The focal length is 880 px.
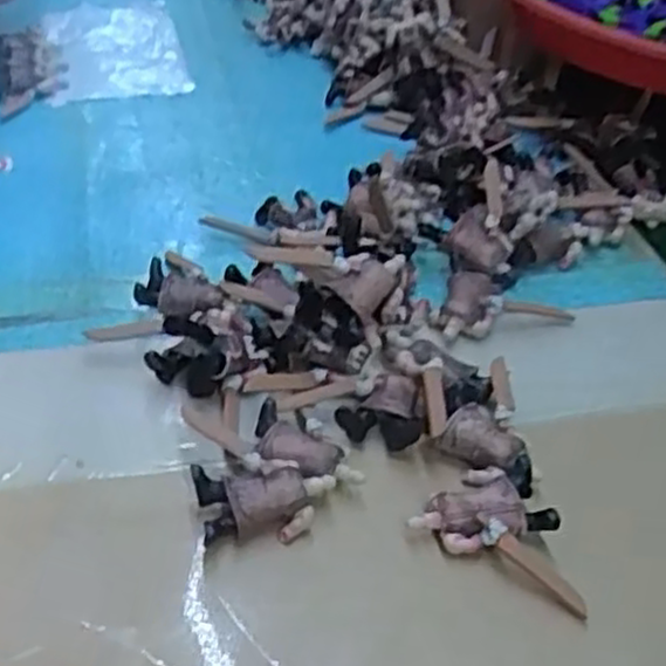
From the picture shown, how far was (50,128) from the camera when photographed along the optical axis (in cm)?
67.9

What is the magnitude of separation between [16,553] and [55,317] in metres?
0.167

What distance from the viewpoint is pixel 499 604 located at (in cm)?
35.0

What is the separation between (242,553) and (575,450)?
166mm

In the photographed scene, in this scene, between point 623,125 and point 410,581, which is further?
point 623,125

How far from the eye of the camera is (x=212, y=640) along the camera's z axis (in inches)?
12.85

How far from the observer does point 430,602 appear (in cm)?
35.2

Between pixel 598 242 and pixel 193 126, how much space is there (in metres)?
0.307

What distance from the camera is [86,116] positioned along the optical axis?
0.692 meters

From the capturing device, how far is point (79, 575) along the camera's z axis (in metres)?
0.349

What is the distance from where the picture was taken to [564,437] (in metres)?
0.431

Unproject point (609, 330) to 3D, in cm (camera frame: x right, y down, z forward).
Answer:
(14.7, 0.2, 50.0)

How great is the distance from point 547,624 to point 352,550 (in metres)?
0.085

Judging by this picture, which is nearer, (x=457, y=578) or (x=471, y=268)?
(x=457, y=578)

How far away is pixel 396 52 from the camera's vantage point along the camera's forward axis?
681 mm

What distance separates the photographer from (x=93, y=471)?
1.315 feet

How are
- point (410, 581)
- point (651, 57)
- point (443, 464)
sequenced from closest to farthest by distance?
point (410, 581) → point (443, 464) → point (651, 57)

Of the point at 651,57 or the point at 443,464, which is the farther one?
the point at 651,57

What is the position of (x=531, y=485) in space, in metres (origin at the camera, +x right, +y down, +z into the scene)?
(0.088, 0.069, 0.395)

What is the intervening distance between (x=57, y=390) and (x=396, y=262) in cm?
18.2

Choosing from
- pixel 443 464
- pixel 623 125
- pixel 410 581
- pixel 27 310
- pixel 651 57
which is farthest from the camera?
pixel 623 125

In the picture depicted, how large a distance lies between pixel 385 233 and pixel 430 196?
2.95 inches

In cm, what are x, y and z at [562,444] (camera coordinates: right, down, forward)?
(10.7, 5.4, 42.4)
